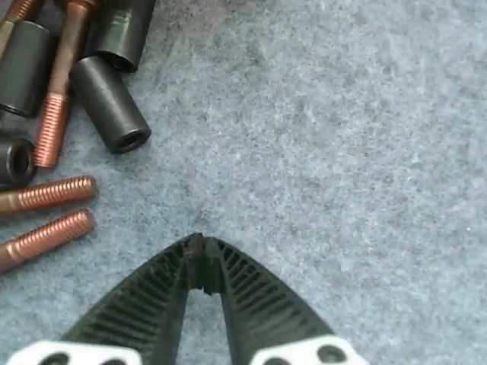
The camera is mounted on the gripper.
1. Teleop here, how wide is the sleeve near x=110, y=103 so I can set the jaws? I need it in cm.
About 1.7 cm.
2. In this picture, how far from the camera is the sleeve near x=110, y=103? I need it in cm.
About 13.3 cm.
